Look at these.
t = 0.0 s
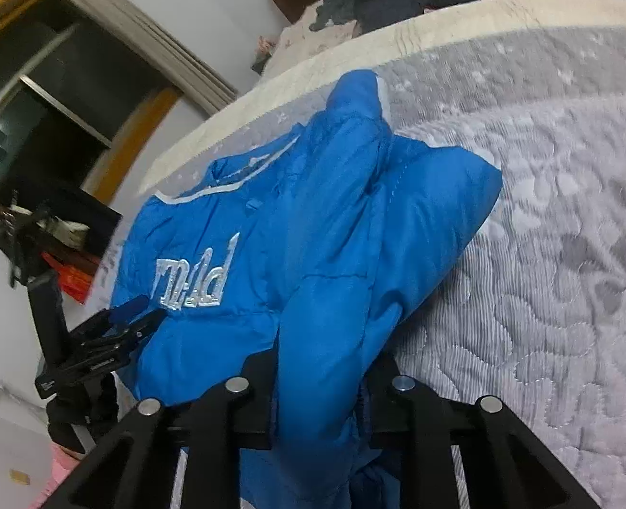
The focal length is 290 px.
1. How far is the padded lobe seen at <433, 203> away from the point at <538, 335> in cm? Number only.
10.1
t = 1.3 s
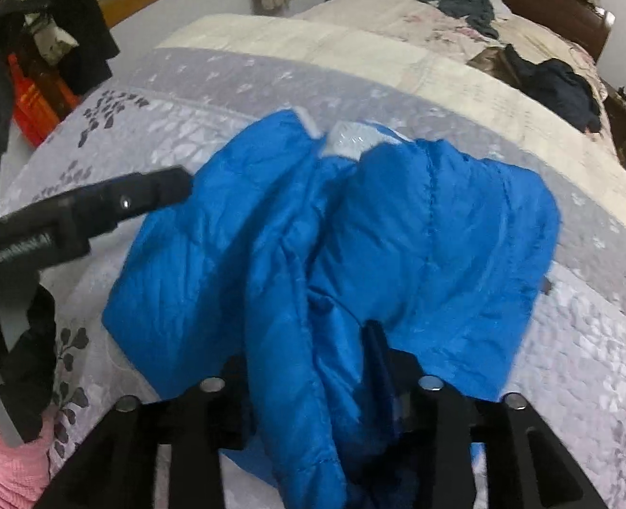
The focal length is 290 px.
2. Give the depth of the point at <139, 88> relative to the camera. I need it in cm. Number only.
41.9
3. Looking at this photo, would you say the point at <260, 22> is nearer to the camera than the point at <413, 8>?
Yes
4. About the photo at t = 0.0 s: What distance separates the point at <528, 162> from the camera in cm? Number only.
15.9
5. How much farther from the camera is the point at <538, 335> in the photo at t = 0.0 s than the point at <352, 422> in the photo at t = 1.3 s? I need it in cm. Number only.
2.9
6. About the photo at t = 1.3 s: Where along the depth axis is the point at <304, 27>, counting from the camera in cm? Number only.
47.8
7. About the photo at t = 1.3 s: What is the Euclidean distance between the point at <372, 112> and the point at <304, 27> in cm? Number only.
33.9
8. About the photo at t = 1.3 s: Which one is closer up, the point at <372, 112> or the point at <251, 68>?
point at <372, 112>
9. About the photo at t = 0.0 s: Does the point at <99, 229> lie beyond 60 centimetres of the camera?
Yes
